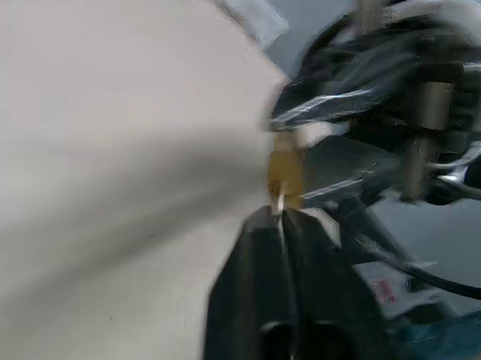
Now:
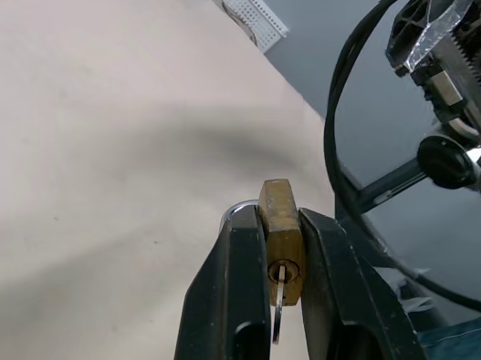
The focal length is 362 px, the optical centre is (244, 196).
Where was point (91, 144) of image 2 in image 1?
[89, 149]
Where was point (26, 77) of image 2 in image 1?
[24, 86]
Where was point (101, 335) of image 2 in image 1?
[101, 335]
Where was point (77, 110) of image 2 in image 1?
[74, 116]
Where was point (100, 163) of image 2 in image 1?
[98, 167]
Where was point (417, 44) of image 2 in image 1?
moved
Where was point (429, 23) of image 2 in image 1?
moved
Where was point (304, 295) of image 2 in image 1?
on the gripper
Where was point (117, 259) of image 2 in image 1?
[116, 260]
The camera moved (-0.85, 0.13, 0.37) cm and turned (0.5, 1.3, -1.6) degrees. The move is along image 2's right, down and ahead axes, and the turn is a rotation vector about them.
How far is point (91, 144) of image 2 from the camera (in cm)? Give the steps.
In image 1: (89, 149)
Lens distortion: small
Corrected for the turn = (89, 149) rotated by (-0.5, -1.3, 1.6) degrees = (81, 147)
Disparity in x = 81 − 91 = -10 px
Pixels from centre = 81 − 244 = -163 px
Depth = (focal length × move right − pixels from centre × move ahead) ÷ disparity = (362 × (-0.85) − (-163) × 0.37) ÷ (-10) = (-307.7 − (-60.31)) ÷ (-10) = -247.39 ÷ (-10) = 24.7 cm
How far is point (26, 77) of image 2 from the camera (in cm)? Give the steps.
In image 1: (24, 86)
Lens distortion: small
Corrected for the turn = (24, 86) rotated by (-0.5, -1.3, 1.6) degrees = (16, 82)
Disparity in x = 16 − 26 = -10 px
Pixels from centre = 16 − 244 = -228 px
Depth = (focal length × move right − pixels from centre × move ahead) ÷ disparity = (362 × (-0.85) − (-228) × 0.37) ÷ (-10) = (-307.7 − (-84.36)) ÷ (-10) = -223.34 ÷ (-10) = 22.3 cm
